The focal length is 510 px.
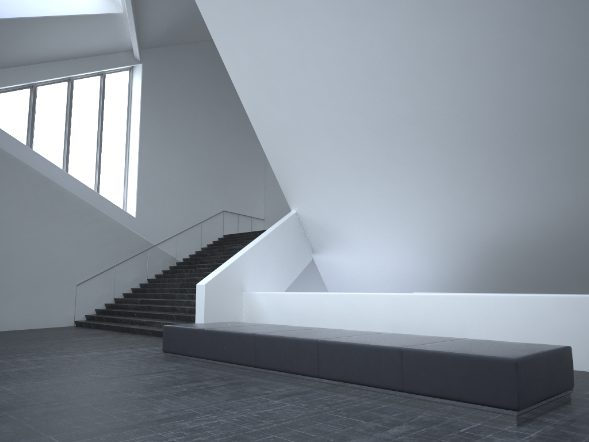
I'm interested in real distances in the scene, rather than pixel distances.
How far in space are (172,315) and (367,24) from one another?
854 centimetres

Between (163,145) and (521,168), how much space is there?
14081 mm

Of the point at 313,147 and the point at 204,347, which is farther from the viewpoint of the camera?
the point at 313,147

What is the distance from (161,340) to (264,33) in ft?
23.8

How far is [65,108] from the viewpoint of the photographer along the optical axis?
1686 centimetres

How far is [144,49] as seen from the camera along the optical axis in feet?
63.4

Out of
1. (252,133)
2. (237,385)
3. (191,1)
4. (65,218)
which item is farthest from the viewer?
(252,133)

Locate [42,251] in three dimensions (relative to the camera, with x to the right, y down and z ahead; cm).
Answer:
(-749, 92, 1518)

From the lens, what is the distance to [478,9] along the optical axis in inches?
308

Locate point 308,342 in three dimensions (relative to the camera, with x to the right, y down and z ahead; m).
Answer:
(0.16, 1.45, 6.09)

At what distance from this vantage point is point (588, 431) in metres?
4.19

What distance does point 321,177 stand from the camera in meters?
14.3

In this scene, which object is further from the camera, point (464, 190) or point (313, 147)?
point (313, 147)

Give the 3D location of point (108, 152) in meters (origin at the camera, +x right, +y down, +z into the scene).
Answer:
(-6.67, -2.47, 18.34)

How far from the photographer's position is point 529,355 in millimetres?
4622

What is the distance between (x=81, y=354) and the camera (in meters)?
9.10

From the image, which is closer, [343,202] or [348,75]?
[348,75]

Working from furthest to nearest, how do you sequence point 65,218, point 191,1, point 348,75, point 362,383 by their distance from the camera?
point 191,1, point 65,218, point 348,75, point 362,383

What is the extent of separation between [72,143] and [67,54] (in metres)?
2.82

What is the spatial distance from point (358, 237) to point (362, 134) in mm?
4563

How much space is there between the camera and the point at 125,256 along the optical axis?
58.7ft

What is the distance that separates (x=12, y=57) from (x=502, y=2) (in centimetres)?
1299

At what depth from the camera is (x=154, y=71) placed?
1975 centimetres
